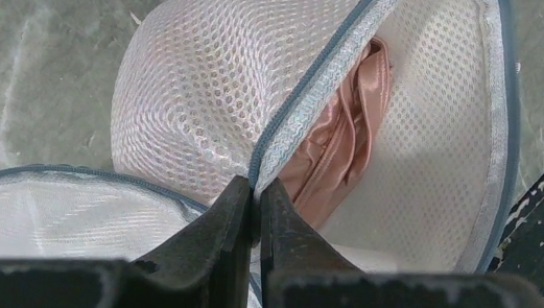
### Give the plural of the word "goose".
Geese

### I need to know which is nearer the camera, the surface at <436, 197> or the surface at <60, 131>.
surface at <436, 197>

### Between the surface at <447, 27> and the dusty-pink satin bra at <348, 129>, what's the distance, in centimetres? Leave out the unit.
7.7

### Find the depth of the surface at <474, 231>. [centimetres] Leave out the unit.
21.3

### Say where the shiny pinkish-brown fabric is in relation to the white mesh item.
The shiny pinkish-brown fabric is inside the open white mesh item.

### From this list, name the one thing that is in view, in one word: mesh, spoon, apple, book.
Mesh

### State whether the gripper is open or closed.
Closed, pinching the mesh edge

